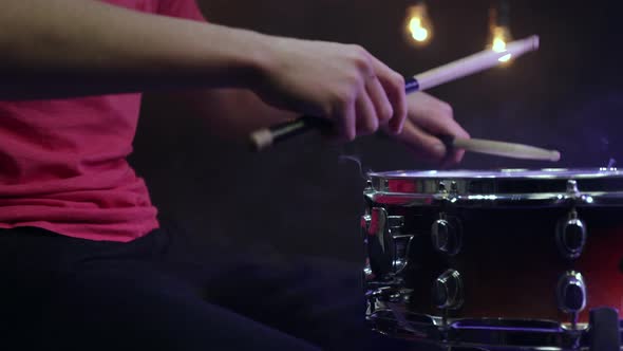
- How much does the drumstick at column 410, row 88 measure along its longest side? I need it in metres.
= 0.40
